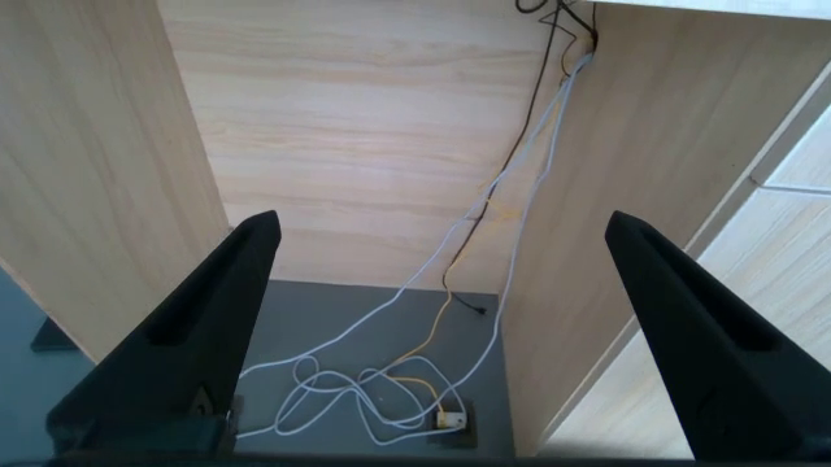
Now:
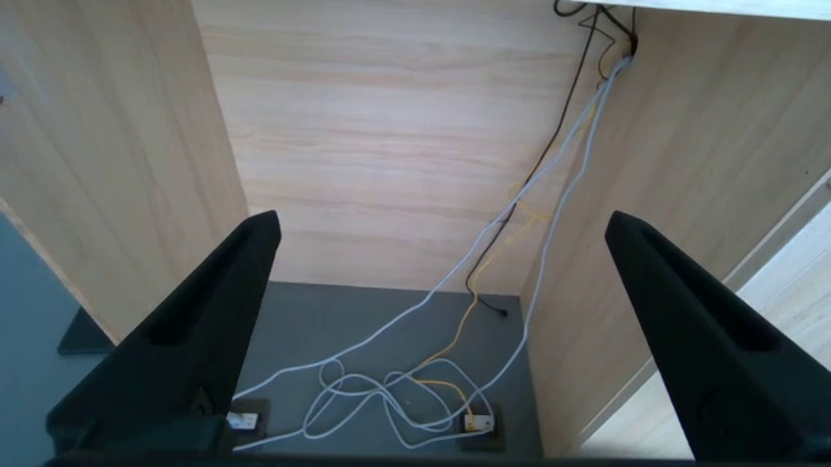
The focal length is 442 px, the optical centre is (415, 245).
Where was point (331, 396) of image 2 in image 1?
[304, 392]
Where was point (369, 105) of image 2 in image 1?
[337, 102]
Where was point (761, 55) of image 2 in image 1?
[698, 49]
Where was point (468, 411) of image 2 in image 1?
[439, 408]
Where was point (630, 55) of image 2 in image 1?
[592, 51]
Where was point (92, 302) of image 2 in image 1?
[42, 296]
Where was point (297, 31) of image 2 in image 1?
[262, 28]
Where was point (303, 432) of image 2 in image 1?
[274, 428]
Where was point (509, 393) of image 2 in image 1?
[481, 390]
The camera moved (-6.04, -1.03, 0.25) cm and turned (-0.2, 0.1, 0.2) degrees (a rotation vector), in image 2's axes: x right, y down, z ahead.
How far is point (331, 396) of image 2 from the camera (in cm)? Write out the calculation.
In image 1: (304, 392)
Lens distortion: small
With the camera's turn undone = (304, 392) rotated by (0.2, -0.1, -0.2) degrees = (304, 391)
Parallax in x = 304 - 331 = -27 px
Pixels from centre = 304 - 415 = -111 px
Depth = (focal length * move right - pixels from centre * move ahead) / parallax = (442 * (-6.04) - (-111) * 0.25) / (-27) = (-2669.68 - (-27.75)) / (-27) = -2641.93 / (-27) = 97.8 cm
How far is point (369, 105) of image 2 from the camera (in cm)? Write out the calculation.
In image 1: (337, 102)
Lens distortion: small
With the camera's turn undone = (337, 102) rotated by (0.2, -0.1, -0.2) degrees = (336, 101)
Parallax in x = 336 - 369 = -33 px
Pixels from centre = 336 - 415 = -79 px
Depth = (focal length * move right - pixels from centre * move ahead) / parallax = (442 * (-6.04) - (-79) * 0.25) / (-33) = (-2669.68 - (-19.75)) / (-33) = -2649.93 / (-33) = 80.3 cm
